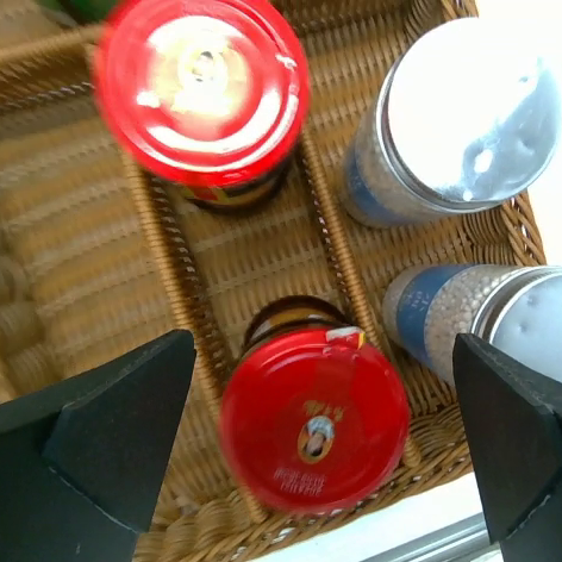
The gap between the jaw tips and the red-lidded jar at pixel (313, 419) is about 1.2 inches.
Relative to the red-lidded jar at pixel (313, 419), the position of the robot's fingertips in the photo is higher.
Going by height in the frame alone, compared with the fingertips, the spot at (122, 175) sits higher.
